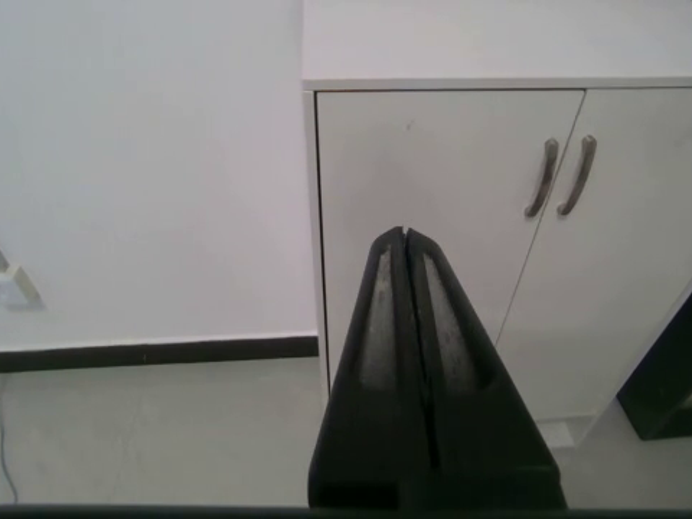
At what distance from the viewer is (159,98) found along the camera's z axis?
655 mm

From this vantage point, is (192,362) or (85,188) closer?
(85,188)

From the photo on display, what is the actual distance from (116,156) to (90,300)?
1.097 feet

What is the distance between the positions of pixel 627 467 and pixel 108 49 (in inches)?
44.20

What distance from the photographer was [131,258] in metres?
0.841

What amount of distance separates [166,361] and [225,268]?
0.300 meters

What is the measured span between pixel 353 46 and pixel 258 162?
0.346 meters

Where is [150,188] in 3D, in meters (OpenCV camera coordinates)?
(-0.301, -0.110, 0.748)

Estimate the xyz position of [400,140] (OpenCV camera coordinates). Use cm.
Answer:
(4.8, -10.3, 41.2)

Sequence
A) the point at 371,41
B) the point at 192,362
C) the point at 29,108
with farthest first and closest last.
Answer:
the point at 192,362
the point at 29,108
the point at 371,41

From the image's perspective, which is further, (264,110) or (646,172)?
(264,110)

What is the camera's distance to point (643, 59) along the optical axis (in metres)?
0.421

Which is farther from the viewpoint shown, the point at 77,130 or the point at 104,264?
the point at 104,264

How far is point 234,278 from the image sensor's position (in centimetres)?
89.0

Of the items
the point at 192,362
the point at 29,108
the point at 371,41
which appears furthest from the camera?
the point at 192,362

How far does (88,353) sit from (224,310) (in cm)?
30.9

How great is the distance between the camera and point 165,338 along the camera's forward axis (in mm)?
991

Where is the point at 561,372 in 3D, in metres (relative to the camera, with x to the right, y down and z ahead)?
(0.333, 0.175, 0.712)

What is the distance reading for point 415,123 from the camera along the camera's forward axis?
15.83 inches

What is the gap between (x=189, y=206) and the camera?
773 millimetres

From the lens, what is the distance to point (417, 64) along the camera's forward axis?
1.281ft

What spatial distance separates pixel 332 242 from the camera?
482 mm

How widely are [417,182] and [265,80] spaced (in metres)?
0.312
